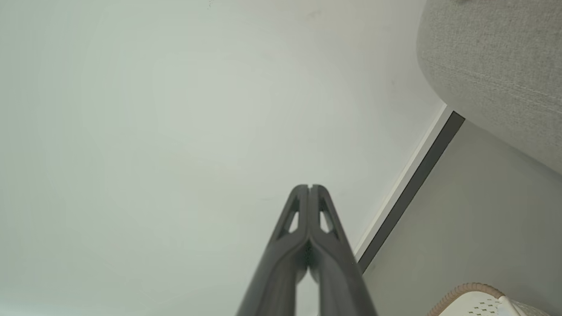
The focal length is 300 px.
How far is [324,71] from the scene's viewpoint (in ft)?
2.059

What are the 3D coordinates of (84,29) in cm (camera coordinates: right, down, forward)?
(-36.2, -23.5, 58.3)

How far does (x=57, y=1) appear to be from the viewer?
560 millimetres

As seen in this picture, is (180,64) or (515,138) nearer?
(515,138)

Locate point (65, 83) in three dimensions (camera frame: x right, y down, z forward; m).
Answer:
(-0.424, -0.146, 0.623)

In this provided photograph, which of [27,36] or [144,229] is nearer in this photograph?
[27,36]

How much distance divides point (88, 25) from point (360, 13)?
1.671 feet

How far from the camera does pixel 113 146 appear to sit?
27.05 inches

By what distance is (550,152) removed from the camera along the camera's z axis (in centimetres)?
20.9

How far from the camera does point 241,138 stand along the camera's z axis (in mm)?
688

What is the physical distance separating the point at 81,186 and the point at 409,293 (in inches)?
32.51

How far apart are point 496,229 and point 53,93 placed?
2.987 ft

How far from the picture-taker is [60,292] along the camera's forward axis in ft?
2.867

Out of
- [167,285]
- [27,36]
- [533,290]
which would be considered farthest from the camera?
[167,285]

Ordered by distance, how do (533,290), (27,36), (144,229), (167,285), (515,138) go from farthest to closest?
(167,285), (144,229), (27,36), (533,290), (515,138)

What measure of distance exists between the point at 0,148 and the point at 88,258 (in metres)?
0.337

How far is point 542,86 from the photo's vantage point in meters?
0.186

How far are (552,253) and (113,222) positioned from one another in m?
0.926

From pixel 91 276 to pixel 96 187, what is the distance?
30.5 centimetres

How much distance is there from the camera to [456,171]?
0.660 meters

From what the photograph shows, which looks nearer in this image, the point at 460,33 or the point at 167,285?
the point at 460,33

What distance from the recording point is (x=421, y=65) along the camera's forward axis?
0.379 metres

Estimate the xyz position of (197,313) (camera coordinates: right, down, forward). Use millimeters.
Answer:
(-270, 498, 948)
